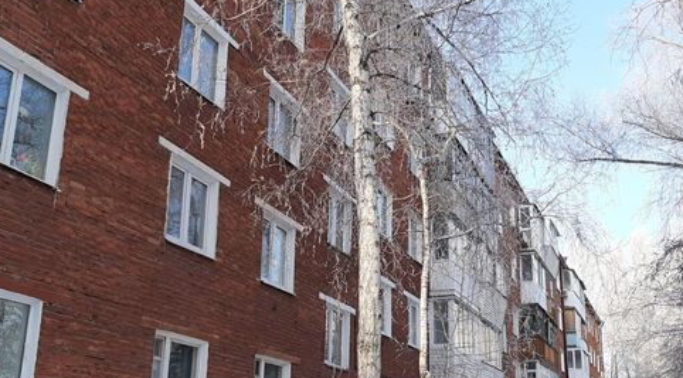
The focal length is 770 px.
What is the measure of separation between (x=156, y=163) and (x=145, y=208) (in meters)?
0.72

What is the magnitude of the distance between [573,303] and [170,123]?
149 ft

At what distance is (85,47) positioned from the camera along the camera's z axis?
9.49m

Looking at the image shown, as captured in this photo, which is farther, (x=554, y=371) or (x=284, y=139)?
(x=554, y=371)

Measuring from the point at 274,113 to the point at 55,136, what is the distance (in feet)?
20.1

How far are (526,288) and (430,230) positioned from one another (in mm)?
22120

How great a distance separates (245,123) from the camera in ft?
43.8

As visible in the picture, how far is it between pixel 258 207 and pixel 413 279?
8491 millimetres

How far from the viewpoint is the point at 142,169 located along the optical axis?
1042 centimetres

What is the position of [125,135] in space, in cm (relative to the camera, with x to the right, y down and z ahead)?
(-285, -71, 1012)

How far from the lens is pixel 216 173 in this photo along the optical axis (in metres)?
12.2

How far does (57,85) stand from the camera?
9014 mm

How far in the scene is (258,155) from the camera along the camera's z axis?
1376 cm

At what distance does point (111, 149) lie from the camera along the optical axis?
32.1 feet

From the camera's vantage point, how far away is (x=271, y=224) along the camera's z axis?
1427 cm

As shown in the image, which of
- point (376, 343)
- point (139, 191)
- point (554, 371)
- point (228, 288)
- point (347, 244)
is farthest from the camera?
point (554, 371)

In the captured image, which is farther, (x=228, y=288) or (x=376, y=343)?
(x=228, y=288)

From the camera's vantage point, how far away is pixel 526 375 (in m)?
32.2

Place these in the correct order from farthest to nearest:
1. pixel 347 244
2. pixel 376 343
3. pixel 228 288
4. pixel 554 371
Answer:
pixel 554 371
pixel 347 244
pixel 228 288
pixel 376 343

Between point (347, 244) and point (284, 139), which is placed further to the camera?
point (347, 244)

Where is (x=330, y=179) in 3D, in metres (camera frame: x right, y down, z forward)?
(-0.15, -0.14, 11.16)

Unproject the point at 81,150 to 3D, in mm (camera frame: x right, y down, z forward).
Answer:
(-3130, -461, 9250)

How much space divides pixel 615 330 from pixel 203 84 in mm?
13318
